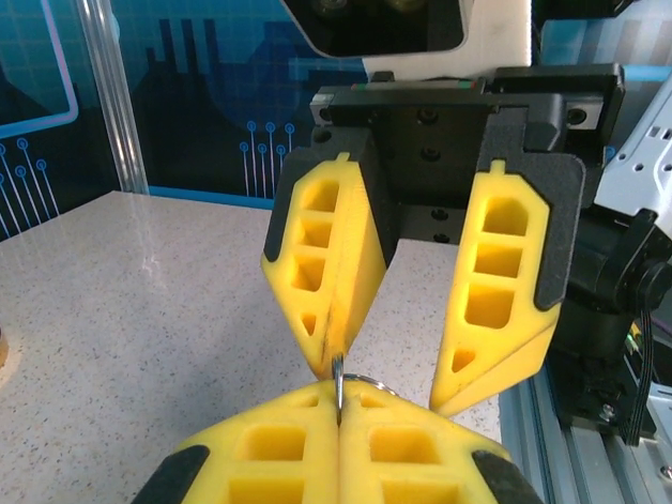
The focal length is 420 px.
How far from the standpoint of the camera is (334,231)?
11.9 centimetres

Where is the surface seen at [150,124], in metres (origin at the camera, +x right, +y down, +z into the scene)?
(-0.361, -0.247, 0.803)

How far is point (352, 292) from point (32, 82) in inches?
29.95

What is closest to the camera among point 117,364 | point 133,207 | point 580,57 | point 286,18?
point 117,364

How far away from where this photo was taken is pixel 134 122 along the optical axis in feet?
2.643

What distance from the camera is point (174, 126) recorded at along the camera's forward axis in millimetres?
791

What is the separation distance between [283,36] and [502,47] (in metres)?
0.627

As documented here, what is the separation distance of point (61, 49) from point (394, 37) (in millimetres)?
796

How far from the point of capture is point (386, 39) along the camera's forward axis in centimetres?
10.8

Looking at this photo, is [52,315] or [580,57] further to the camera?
[580,57]

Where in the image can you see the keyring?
[338, 381]

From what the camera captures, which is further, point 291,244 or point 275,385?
point 275,385

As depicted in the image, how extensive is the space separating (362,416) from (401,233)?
10.8 centimetres

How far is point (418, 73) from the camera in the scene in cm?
13.8

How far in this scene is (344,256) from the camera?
0.390 ft

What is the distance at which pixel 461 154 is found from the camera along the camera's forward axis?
133 millimetres

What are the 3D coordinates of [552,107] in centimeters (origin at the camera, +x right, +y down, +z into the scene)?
(5.8, -3.8, 11.0)

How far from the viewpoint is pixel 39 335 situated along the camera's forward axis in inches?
16.89
